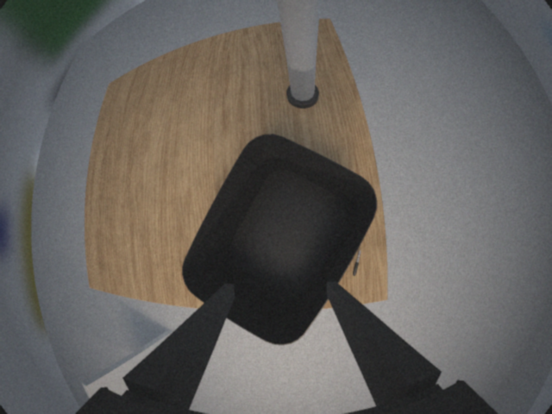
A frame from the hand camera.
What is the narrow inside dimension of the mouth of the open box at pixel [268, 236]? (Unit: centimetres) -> 22.2
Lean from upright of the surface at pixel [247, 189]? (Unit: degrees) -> 0
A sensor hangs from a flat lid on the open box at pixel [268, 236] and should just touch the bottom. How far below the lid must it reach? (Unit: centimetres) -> 19.8
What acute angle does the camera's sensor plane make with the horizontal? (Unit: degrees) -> 10
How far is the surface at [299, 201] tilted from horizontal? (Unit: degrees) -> 0
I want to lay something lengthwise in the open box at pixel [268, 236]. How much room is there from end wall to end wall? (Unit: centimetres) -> 29.0
